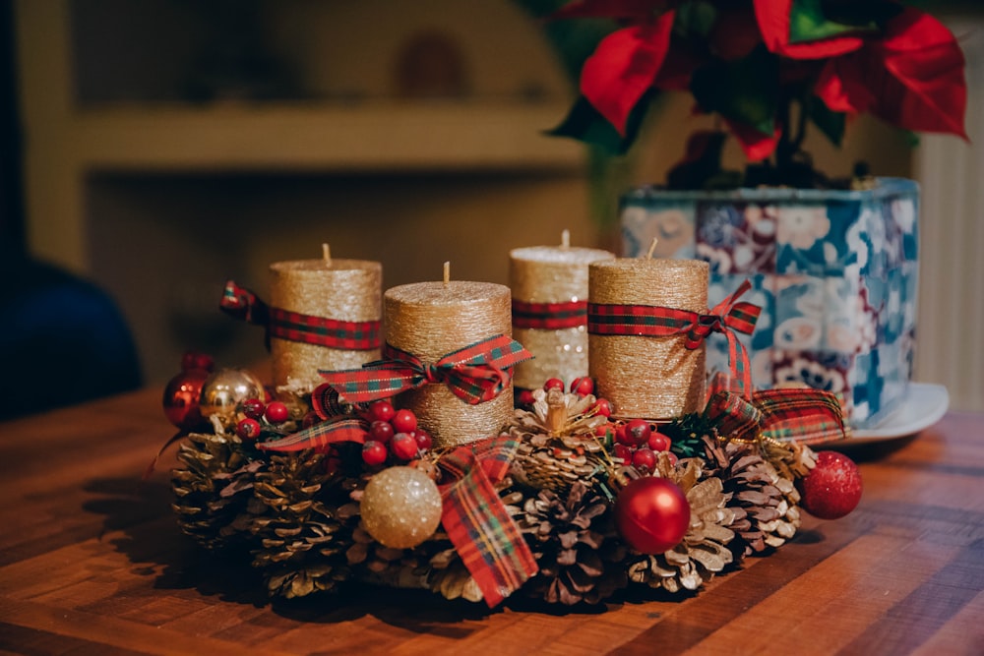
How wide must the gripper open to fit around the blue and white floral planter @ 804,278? About 14.2 centimeters across.
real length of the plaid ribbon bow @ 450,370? Best guess, 9.5 centimeters.
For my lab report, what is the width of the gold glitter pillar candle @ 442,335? Probably around 5.5 centimeters.
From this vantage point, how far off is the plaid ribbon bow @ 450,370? Looks like 80.3 centimeters.
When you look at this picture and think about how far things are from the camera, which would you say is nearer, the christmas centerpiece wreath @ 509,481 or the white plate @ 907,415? The christmas centerpiece wreath is nearer the lens.
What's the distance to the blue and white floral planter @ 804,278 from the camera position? Depth: 102.1 centimeters.
